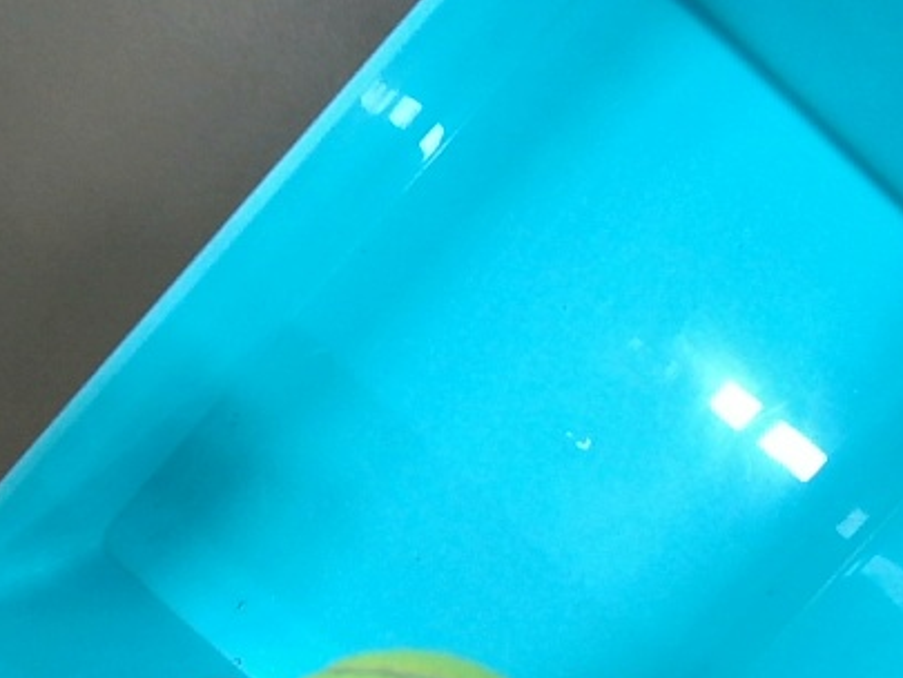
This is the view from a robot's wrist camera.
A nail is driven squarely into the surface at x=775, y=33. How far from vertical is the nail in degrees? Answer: 86°
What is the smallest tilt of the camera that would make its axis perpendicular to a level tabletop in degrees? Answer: 1°
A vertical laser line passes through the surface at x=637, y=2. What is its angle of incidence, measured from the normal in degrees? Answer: 7°
